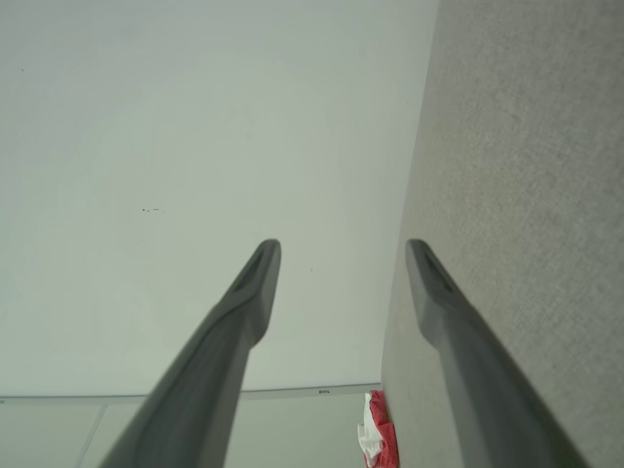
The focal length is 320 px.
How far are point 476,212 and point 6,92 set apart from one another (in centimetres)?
79.4

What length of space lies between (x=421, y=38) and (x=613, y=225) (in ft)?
1.686

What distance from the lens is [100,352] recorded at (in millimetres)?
1056

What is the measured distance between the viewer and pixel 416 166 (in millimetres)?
354

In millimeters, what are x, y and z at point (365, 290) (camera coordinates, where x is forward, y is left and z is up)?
(888, -151, -159)

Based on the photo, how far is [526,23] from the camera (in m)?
0.158

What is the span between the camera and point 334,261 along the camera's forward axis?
821mm

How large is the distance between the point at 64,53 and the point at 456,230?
674 millimetres

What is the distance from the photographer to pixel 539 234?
0.158 m

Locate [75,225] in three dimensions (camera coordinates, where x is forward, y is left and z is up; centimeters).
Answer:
(75.7, 53.7, 2.0)

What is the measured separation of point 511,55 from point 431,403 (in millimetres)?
323

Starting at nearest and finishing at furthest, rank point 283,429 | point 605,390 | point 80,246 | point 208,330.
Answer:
point 208,330 → point 605,390 → point 80,246 → point 283,429

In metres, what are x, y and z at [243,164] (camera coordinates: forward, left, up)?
(0.659, 0.138, 0.143)

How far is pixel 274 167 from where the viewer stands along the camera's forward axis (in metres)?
0.661

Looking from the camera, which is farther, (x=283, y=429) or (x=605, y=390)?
(x=283, y=429)

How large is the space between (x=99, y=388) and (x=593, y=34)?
1.503 meters

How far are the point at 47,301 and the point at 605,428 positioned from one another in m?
1.167

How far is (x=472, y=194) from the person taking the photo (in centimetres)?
22.6

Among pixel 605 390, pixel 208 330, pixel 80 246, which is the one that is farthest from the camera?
pixel 80 246

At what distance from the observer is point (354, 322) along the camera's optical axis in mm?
978

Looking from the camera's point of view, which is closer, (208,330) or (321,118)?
(208,330)

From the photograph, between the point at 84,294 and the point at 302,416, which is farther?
the point at 302,416

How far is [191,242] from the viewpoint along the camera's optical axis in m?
0.785
